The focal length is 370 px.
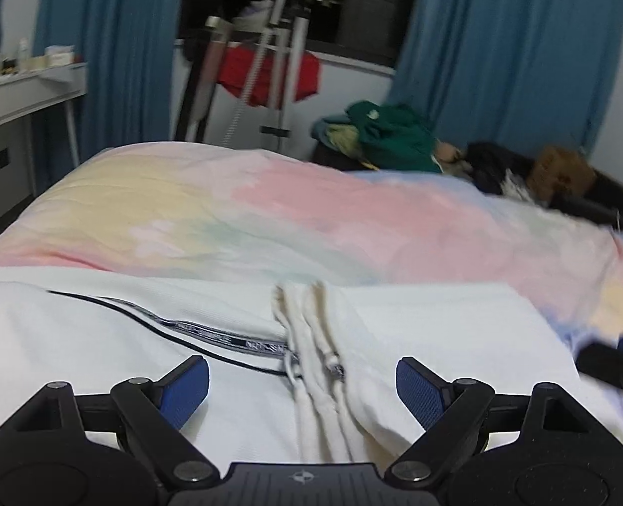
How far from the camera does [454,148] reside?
1634mm

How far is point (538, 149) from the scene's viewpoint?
1.74 metres

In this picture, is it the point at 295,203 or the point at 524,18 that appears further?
the point at 524,18

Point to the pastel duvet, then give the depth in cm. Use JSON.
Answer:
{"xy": [300, 205], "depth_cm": 56.3}

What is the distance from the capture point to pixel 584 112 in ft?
5.30

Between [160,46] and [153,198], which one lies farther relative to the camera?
[160,46]

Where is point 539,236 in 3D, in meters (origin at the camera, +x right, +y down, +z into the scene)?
(0.472, -0.039, 0.671)

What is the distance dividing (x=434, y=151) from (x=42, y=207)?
1492 millimetres

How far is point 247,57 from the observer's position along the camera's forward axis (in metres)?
1.26

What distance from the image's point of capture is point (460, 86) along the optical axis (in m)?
1.61

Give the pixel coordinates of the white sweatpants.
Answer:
(101, 350)

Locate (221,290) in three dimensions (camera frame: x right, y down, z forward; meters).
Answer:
(-0.078, 0.032, 0.318)

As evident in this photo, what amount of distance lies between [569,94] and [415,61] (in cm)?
94.6

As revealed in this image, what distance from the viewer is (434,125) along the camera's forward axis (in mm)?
1710

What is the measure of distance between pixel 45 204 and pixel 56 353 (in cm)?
37.4

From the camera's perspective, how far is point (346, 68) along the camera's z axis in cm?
165.2

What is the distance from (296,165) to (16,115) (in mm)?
1190

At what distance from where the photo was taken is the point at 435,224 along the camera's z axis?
1.955 feet

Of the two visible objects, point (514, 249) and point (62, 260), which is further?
point (514, 249)
